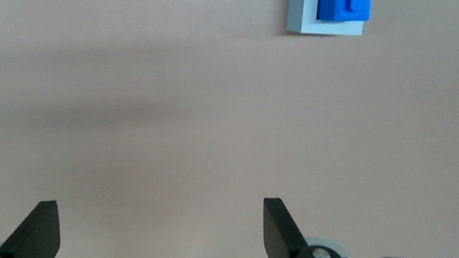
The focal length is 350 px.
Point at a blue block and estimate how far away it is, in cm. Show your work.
Location: (340, 2)
Endpoints: (318, 3), (369, 3)
Size in the image = 369 − 318 = 51 px
Physical size ≈ 6.8 cm
Depth = focal length × physical size / size in the image = 350 × 6.8 / 51 = 46.7 cm
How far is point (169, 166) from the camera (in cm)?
63.0
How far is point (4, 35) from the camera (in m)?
0.589
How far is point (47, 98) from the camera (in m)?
0.609
